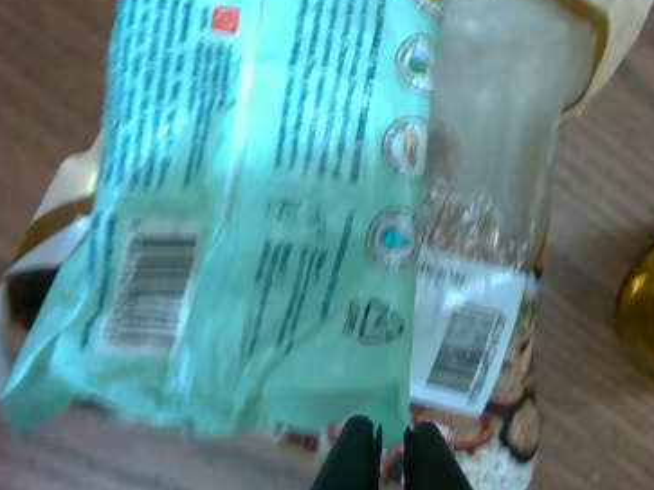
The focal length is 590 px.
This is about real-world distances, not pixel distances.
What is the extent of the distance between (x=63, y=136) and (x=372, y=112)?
108mm

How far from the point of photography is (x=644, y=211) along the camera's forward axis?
0.172m

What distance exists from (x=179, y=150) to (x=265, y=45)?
1.06 inches

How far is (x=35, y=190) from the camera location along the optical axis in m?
0.184

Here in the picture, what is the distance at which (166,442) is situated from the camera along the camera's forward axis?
0.181 meters

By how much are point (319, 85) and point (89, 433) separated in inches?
5.01

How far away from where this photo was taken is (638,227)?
0.172 m

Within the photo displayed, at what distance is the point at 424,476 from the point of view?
0.073m

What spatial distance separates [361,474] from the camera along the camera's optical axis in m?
0.074

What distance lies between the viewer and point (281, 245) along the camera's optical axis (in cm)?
11.9

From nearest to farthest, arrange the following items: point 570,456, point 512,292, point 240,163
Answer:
point 240,163
point 512,292
point 570,456

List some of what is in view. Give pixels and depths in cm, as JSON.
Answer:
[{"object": "teal pouch", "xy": [254, 152], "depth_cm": 11.8}, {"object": "white barcode sticker", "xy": [463, 348], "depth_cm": 14.4}]

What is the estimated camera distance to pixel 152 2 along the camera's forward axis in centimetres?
12.0

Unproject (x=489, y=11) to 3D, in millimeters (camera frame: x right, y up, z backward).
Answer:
(41, 59, -142)

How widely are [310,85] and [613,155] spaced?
0.355 feet

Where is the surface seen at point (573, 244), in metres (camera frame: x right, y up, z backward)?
(0.077, 0.000, -0.174)

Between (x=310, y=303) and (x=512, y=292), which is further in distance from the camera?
(x=512, y=292)

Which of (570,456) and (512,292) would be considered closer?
(512,292)
